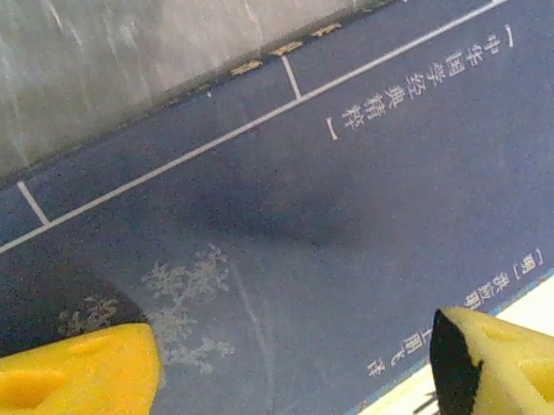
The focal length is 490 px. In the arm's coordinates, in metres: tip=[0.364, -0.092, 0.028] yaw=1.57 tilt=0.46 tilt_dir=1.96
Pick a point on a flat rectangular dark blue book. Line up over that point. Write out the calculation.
Flat rectangular dark blue book: at (327, 203)
Spot straight below the gripper: (271, 307)
Gap right in the image ≈ 0.014 m
Gap up in the image ≈ 0.021 m
Image right, in the arm's axes = (cos(yaw), sin(yaw)) = (cos(1.57), sin(1.57)) = (0.001, 1.000)
Image up, in the arm's axes = (-sin(yaw), cos(yaw)) = (-1.000, 0.001)
Move = gap right * image right + gap up * image up = 0.014 * (0.001, 1.000) + 0.021 * (-1.000, 0.001) = (-0.021, 0.014) m
Goal = tip + move = (0.364, -0.092) + (-0.021, 0.014) = (0.343, -0.078) m
Length of the move = sqrt((-0.021)^2 + 0.014^2) = 0.025 m
Lined up before moving (within 0.02 m)? 0.025 >= 0.02, so no
